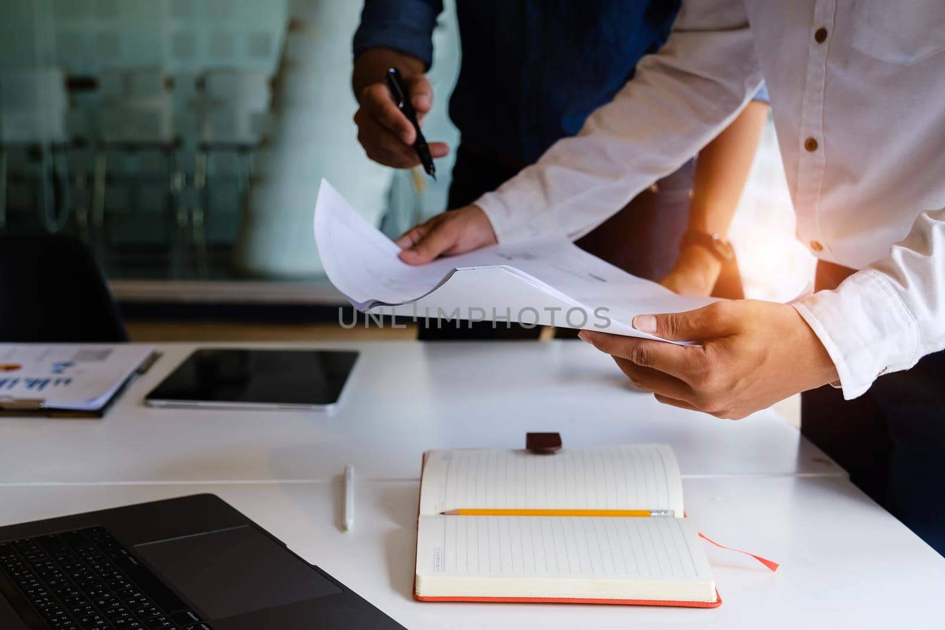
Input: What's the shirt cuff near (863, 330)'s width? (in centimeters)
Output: 7.2 cm
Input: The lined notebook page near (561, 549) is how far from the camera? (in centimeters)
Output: 96.6 cm
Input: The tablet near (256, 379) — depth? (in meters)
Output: 1.363 m
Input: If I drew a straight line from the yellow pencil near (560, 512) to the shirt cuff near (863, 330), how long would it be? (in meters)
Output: 0.265 m
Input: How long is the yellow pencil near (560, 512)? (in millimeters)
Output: 180 mm
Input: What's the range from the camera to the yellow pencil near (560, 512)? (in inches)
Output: 40.3 in
